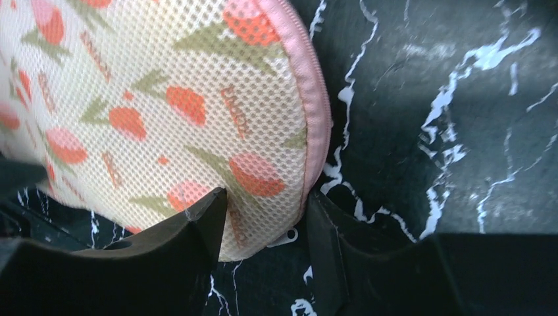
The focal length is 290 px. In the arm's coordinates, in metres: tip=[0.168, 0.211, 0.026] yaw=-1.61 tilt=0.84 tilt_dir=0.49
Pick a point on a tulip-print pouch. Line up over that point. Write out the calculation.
Tulip-print pouch: at (165, 105)
Going straight down, the gripper lands at: (264, 194)
Error right in the picture ≈ -0.039 m
Error up in the picture ≈ 0.046 m
Picture right, in the arm's axes = (cos(yaw), sin(yaw)) = (cos(-1.61), sin(-1.61)) = (-0.039, -0.999)
Picture up, in the arm's axes = (-sin(yaw), cos(yaw)) = (0.999, -0.039)
Move = error right · picture right + error up · picture up = -0.039 · (-0.039, -0.999) + 0.046 · (0.999, -0.039) = (0.047, 0.037) m
Target = tip + move = (0.168, 0.211) + (0.047, 0.037) = (0.215, 0.248) m
Length of the move = √(0.047² + 0.037²) = 0.060 m
Lined up before moving (within 0.02 m)? 0.060 ≥ 0.02, so no
